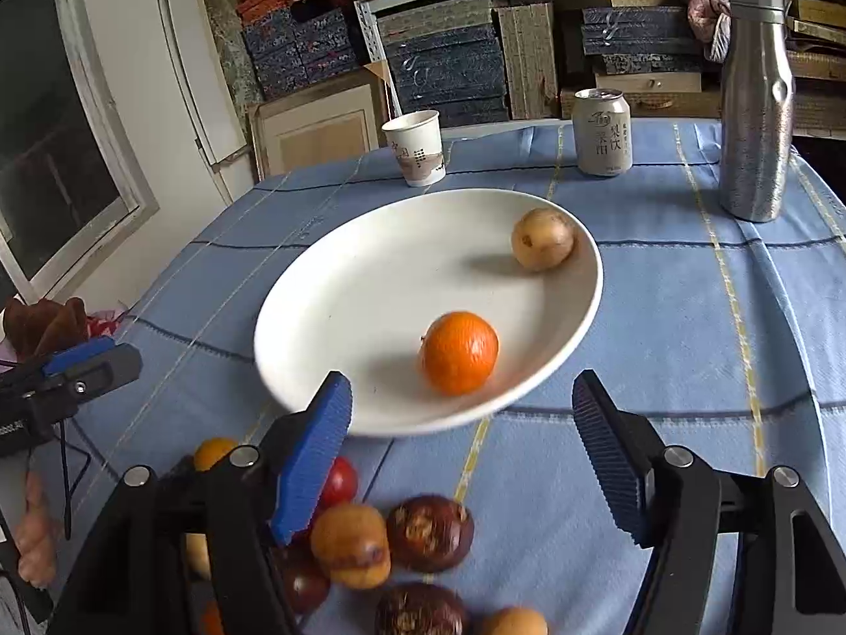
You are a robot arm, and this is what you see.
If a flashlight at the bottle at (757, 105) were aimed straight at the cup, which way across the photo would its beam point, left or right?
left

If a point cloud filter discards everything nearer than a cutoff distance, which of the tan fruit at (543, 240) or the cup could survive while the other is cut?
the cup

Suppose the bottle at (757, 105) is rotated so it points at the cup. Does it then point left or right in the camera's view?
left

Would the camera flash's light be weaker by the time it reached the tan fruit at (543, 240) than at the cup?
no

